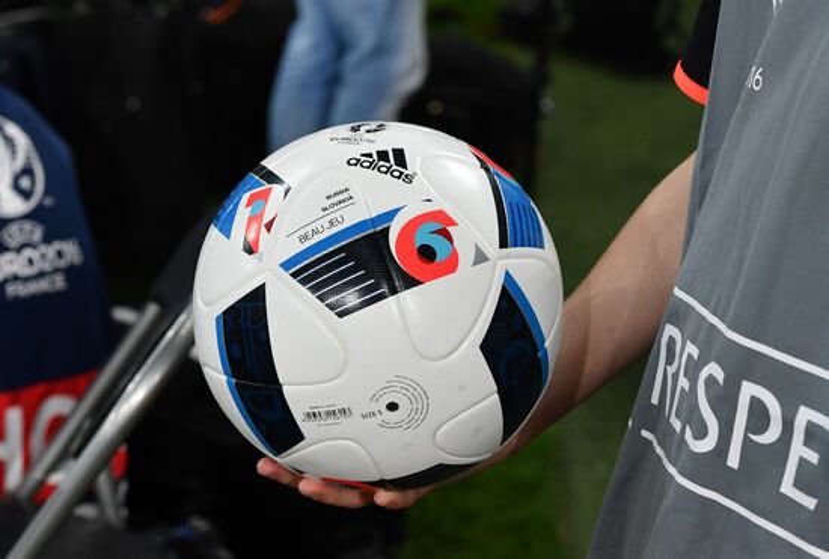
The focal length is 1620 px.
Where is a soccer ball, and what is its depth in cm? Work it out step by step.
Location: (377, 306)
Edges: (193, 300), (558, 309)
Apparent span = √((558 − 193)² + (309 − 300)²) = 365 px
True span ≈ 22.0 cm
Depth = focal length × true span ÷ apparent span = 1620 × 22.0 ÷ 365 = 97.6 cm
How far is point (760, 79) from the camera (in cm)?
86.3
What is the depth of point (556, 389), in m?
1.072
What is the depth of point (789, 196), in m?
0.832
